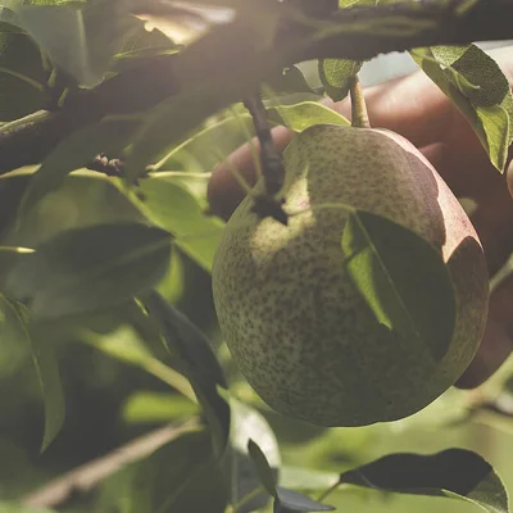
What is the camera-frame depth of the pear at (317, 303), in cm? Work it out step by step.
Edge pixels: (345, 125), (345, 427)
True size parallel to the image plane ~ 7.8 cm
Size in the image = 427 - 125 = 302 px
Focal length ~ 1540 px
Distance from the camera = focal length * true size / size in the image = 1540 * 7.8 / 302 = 39.8 cm
